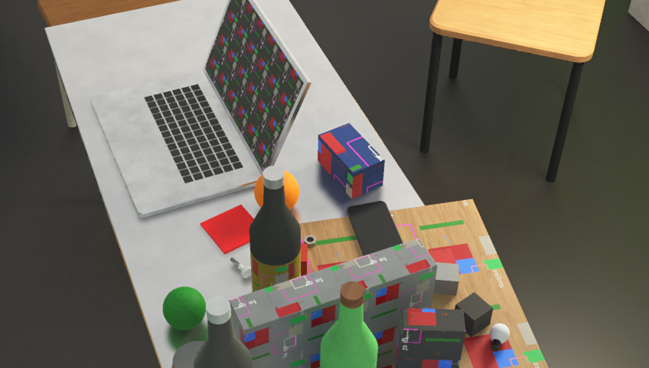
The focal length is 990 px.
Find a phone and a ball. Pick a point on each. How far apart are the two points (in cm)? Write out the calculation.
Phone: pixel (373, 227), depth ≈ 171.7 cm
Ball: pixel (184, 307), depth ≈ 151.8 cm
Gap in the image plane ≈ 32.1 cm
Depth gap = 171.7 − 151.8 = 19.9 cm
Straight-line distance = √(gap in the image plane² + depth gap²) = √(32.1² + 19.9²) = 37.8 cm
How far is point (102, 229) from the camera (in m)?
2.728
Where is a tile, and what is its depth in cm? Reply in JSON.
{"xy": [229, 228], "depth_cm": 171.6}
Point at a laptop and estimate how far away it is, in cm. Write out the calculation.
Pixel: (207, 117)
Opposite edges: (122, 177), (293, 56)
Size in pixels = √((293 − 122)² + (177 − 56)²) = 209 px
Actual size ≈ 38.1 cm
Depth = focal length × actual size / size in pixels = 990 × 38.1 / 209 = 180.5 cm
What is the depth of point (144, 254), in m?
1.676
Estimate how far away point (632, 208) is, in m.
2.822
